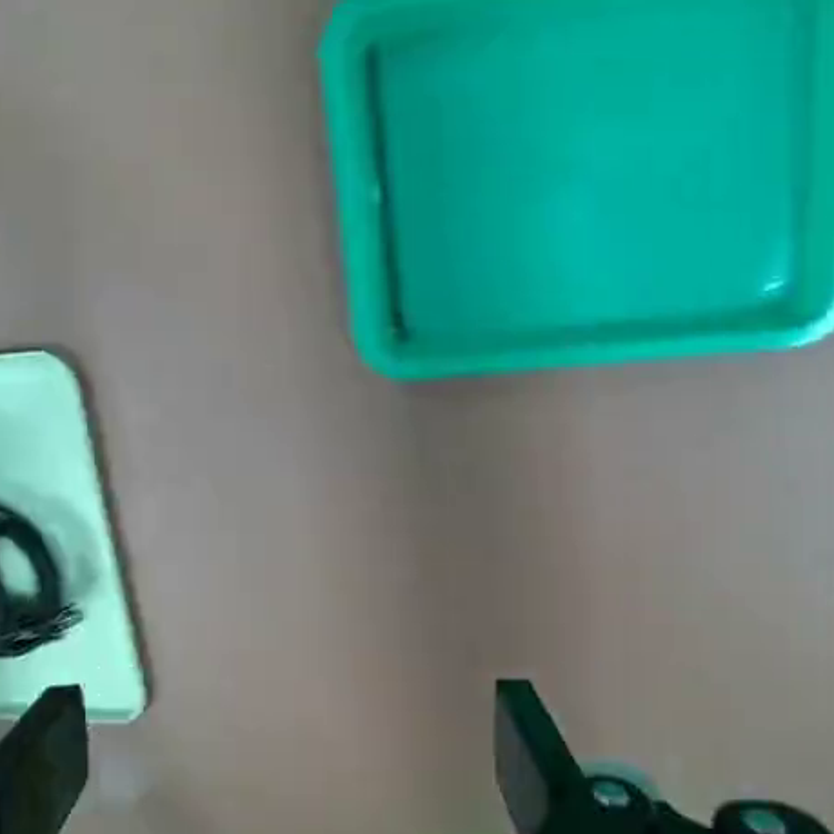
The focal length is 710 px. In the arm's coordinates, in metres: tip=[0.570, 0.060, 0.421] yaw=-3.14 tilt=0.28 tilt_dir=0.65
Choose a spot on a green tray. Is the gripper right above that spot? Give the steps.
Green tray: at (580, 180)
Going straight down, the gripper lands at: (442, 368)
Gap right in the picture: about 0.089 m
Gap up in the picture: about 0.131 m
Picture right, in the arm's axes = (cos(yaw), sin(yaw)) = (cos(-3.14), sin(-3.14)) = (-1.000, -0.002)
Picture up, in the arm's axes = (-sin(yaw), cos(yaw)) = (0.002, -1.000)
Move = gap right * picture right + gap up * picture up = 0.089 * (-1.000, -0.002) + 0.131 * (0.002, -1.000) = (-0.089, -0.131) m
Target = tip + move = (0.570, 0.060) + (-0.089, -0.131) = (0.481, -0.071) m
Distance to move = sqrt((-0.089)^2 + (-0.131)^2) = 0.158 m
Lined up (within 0.02 m)? 0.158 >= 0.02, so no
